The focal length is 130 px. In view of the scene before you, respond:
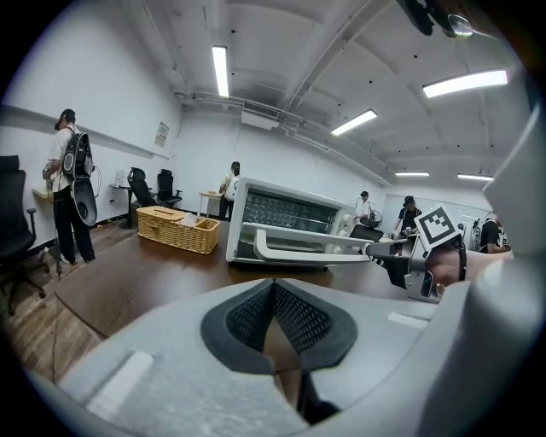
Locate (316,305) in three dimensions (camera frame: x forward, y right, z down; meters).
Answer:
(0.066, 0.026, 0.052)

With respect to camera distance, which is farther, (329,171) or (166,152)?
(329,171)

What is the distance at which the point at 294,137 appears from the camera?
11.150 ft

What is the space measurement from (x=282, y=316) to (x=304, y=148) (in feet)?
14.344

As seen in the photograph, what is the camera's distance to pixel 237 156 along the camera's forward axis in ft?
11.101

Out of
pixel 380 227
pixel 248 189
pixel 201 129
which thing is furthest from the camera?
pixel 380 227

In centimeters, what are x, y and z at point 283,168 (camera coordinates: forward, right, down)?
(370.2, 35.9, -145.6)

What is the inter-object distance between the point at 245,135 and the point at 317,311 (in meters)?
4.117

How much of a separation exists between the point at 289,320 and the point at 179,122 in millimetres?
4629

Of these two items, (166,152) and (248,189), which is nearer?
(248,189)

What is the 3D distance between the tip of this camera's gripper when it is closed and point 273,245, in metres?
0.294

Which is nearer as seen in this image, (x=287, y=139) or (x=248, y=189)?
(x=248, y=189)

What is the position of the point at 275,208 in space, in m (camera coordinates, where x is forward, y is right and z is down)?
(0.379, 0.013, -0.025)

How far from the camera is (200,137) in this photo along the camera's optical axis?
9.974 ft

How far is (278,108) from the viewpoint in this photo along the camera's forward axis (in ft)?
8.165

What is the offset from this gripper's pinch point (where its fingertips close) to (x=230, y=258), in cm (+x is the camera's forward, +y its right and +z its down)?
(24.4, -12.6, 6.5)

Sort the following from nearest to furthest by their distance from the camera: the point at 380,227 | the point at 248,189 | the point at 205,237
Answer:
the point at 248,189
the point at 205,237
the point at 380,227

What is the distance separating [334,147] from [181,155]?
4.635m

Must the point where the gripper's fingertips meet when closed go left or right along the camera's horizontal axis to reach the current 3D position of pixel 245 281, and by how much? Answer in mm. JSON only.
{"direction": "left", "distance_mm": 79}

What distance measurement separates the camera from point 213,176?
3.347 meters

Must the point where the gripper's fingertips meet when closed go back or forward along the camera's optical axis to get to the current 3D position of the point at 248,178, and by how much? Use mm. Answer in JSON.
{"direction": "forward", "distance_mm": 208}

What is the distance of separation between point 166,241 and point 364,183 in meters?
5.823

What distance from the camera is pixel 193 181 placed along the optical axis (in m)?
3.241

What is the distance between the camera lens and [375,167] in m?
3.990

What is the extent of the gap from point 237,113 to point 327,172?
3.351 m

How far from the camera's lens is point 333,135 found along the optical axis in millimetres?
3411

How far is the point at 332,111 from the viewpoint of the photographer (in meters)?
2.608
